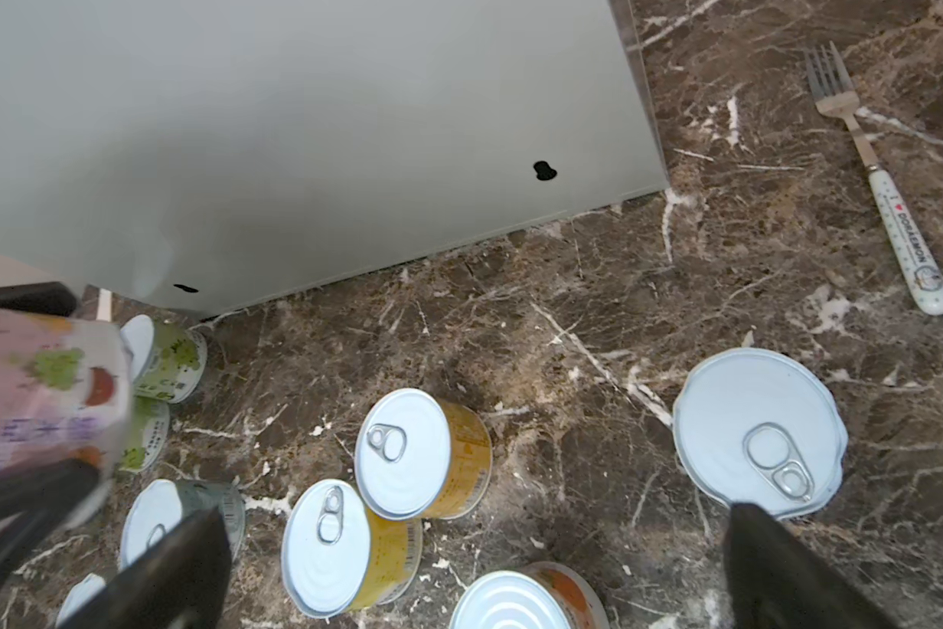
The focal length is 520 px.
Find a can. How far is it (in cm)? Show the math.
Location: (350, 556)
Edges: (284, 527), (404, 590)
Size in the image = √((404 - 284)² + (590 - 527)²) = 136 px
Actual size ≈ 9.2 cm
Depth = focal length × actual size / size in the image = 520 × 9.2 / 136 = 35.2 cm
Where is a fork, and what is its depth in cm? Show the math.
Location: (835, 93)
Edges: (814, 50), (937, 315)
Size in the image = √((937 - 814)² + (315 - 50)²) = 292 px
Actual size ≈ 18.3 cm
Depth = focal length × actual size / size in the image = 520 × 18.3 / 292 = 32.6 cm
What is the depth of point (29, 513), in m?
0.155
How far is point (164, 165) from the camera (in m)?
0.339
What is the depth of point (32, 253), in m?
0.443
